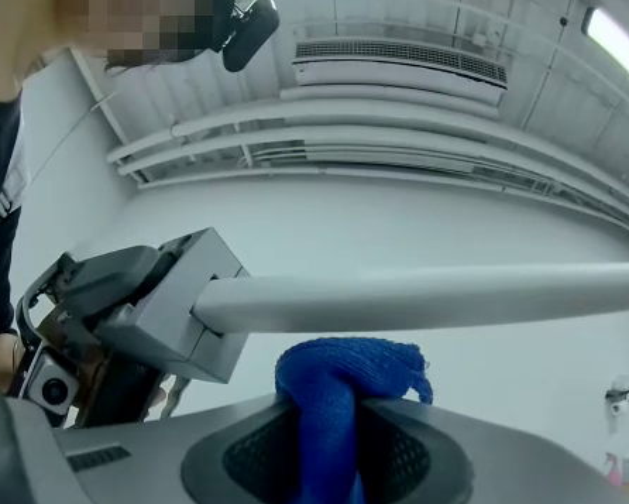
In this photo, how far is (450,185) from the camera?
4.731ft

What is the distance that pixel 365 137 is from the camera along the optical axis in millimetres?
1296

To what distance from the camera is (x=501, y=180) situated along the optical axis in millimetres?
1337

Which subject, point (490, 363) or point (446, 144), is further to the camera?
point (446, 144)

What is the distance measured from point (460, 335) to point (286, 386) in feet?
3.383

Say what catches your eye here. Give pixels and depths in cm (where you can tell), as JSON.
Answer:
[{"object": "handle", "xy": [453, 297]}, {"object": "cloth", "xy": [326, 453], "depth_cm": 6.6}]

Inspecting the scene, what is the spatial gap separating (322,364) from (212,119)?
175.3 cm

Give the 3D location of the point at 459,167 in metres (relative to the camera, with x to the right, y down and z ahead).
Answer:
(1.044, -0.666, 1.358)

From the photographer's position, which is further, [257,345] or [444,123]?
[444,123]

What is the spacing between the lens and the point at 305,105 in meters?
1.213

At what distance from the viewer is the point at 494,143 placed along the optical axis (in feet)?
3.736

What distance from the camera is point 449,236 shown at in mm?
1159

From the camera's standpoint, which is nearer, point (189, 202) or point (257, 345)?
point (257, 345)

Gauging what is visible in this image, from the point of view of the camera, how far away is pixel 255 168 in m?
1.633

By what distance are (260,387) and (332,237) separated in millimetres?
866

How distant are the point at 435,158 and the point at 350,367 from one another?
1.706 metres

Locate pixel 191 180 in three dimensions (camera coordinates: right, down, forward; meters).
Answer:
(-1.105, -0.669, 1.801)

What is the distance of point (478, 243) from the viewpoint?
43.50 inches
